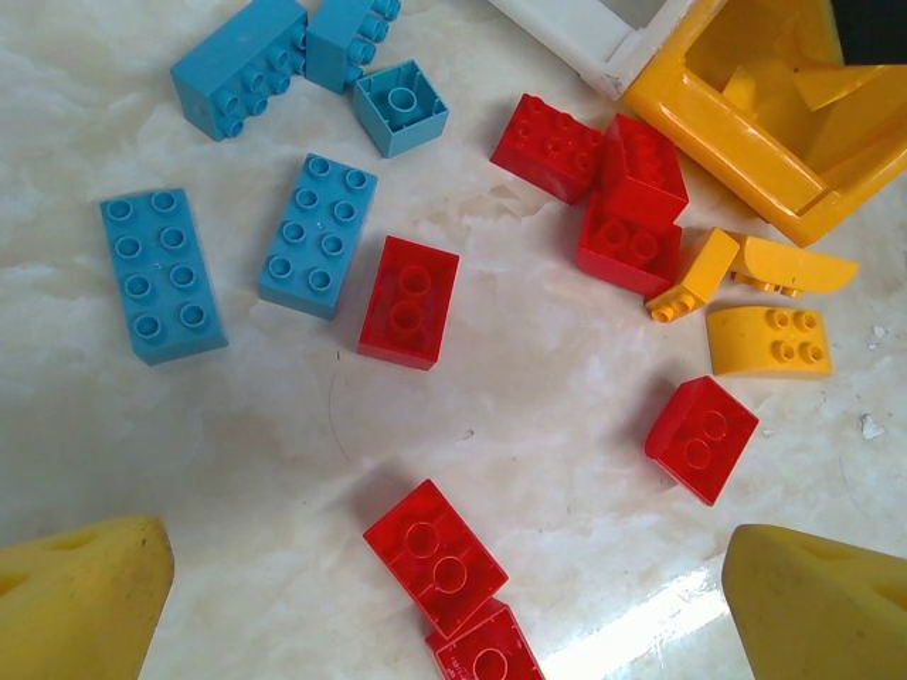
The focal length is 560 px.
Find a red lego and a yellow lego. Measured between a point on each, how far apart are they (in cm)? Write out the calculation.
Red lego: pixel (697, 439), depth ≈ 24.0 cm
Yellow lego: pixel (754, 340), depth ≈ 26.4 cm
Offset across the image ≈ 5.8 cm
Depth offset = 26.4 - 24.0 = 2.4 cm
Distance = sqrt(offset across the image^2 + depth offset^2) = sqrt(5.8^2 + 2.4^2) = 6.3 cm
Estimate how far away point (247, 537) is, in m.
0.211
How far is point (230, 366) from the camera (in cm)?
22.6
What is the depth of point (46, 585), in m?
0.067
